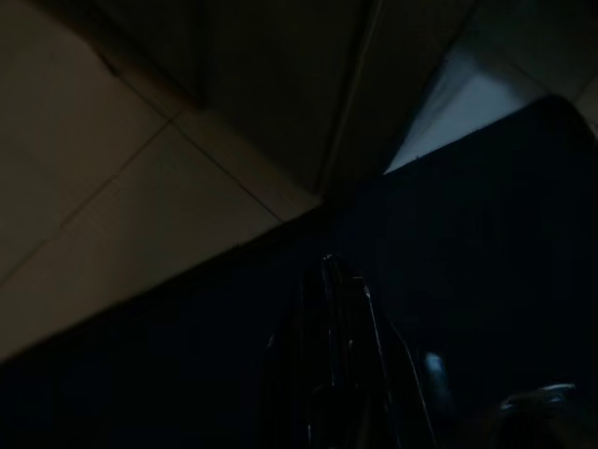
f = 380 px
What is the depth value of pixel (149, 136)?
755 millimeters

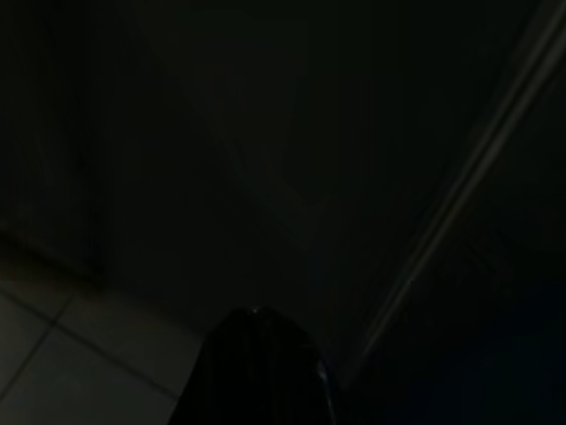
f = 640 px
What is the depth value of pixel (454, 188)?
272 millimeters

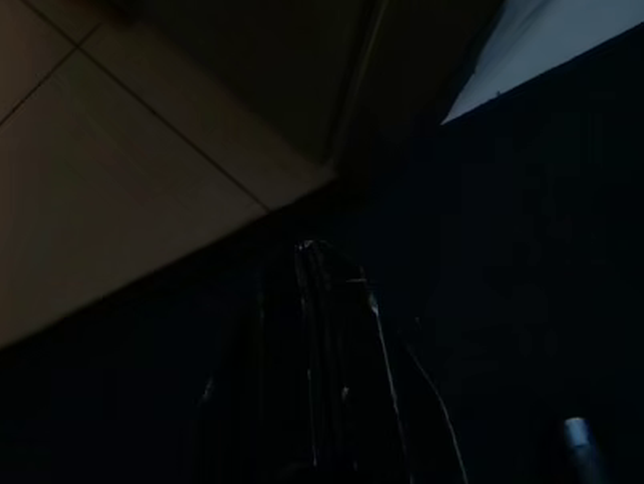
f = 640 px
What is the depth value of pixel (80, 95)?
738 millimeters

